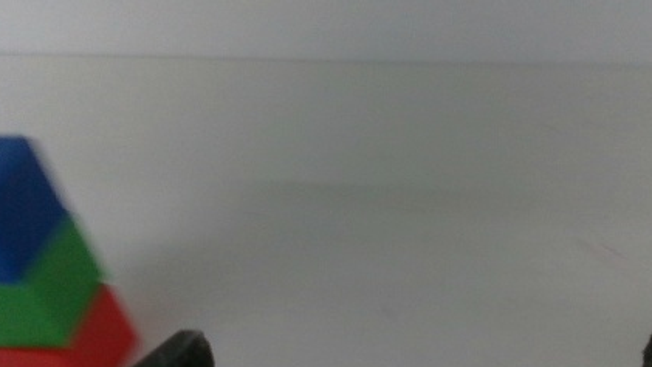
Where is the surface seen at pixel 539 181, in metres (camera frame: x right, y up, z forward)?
(0.153, 0.001, 0.490)

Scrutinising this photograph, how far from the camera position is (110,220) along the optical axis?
538mm

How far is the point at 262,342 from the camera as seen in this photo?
41.9 centimetres

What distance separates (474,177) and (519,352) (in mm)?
160

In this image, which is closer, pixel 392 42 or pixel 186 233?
pixel 186 233

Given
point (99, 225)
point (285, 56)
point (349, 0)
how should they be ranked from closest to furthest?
point (99, 225) < point (349, 0) < point (285, 56)

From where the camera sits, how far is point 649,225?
438 mm

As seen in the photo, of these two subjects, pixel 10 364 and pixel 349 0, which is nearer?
pixel 10 364

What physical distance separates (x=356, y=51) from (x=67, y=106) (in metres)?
0.28

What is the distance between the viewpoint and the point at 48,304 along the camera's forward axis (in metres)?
0.37

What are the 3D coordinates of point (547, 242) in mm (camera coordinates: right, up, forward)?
(143, -38, 441)

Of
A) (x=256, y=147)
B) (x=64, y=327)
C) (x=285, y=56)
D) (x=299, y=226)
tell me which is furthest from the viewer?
(x=285, y=56)

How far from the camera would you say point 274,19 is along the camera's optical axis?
26.00 inches

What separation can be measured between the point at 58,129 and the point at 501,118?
39.7 cm

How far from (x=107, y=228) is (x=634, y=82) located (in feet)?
1.43

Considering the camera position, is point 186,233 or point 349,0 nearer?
point 186,233

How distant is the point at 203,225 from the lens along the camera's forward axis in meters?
0.52

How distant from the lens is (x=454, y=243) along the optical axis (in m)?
0.46

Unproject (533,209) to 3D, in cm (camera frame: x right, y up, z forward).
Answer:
(14.1, -1.8, 46.7)

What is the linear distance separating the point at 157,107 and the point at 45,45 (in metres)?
0.18

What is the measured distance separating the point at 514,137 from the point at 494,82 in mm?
84

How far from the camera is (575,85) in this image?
1.899 ft

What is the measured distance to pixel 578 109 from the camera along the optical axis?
551 millimetres
